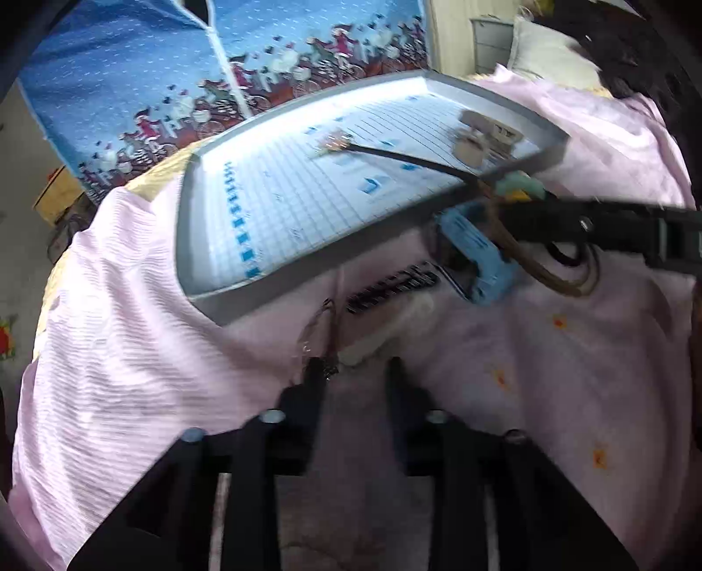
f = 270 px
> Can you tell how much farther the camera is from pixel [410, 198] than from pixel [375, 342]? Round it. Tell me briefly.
My estimate is 5 cm.
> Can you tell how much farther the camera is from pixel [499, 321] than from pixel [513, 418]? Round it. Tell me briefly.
My estimate is 4 cm.
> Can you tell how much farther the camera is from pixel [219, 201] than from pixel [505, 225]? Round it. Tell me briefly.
My estimate is 13 cm.
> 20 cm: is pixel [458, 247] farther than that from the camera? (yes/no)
no
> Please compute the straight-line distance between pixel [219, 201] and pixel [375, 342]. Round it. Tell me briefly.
roughly 20 cm
